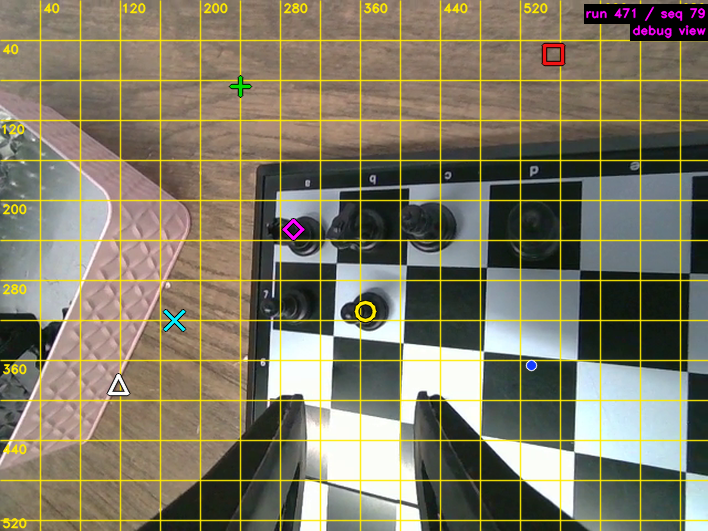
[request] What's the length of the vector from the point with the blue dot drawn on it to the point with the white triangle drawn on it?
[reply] My estimate is 23.7 cm.
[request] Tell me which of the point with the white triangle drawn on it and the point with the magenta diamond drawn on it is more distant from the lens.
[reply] Looks like the point with the white triangle drawn on it.
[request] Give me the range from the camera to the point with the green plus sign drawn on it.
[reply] Close to 23.5 cm.
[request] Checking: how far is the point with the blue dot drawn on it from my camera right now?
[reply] The depth is 15.5 cm.
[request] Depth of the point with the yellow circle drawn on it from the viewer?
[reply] The camera is 17.1 cm from the point with the yellow circle drawn on it.
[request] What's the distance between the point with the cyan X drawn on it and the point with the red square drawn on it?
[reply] 23.0 cm
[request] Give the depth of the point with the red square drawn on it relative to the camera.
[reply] The depth is 17.3 cm.
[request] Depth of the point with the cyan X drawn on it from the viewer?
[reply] About 24.7 cm from the camera.
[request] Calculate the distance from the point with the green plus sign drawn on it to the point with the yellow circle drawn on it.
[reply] Around 14.8 cm, point to point.
